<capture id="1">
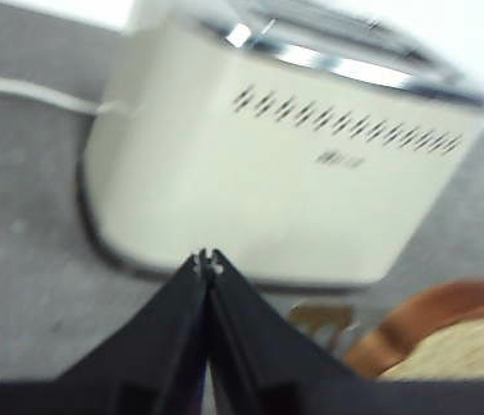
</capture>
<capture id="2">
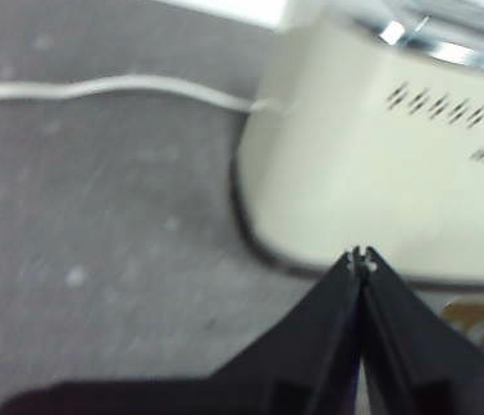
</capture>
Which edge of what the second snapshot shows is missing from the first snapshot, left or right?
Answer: left
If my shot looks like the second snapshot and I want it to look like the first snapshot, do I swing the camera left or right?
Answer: right
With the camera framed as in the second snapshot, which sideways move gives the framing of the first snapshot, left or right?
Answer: right
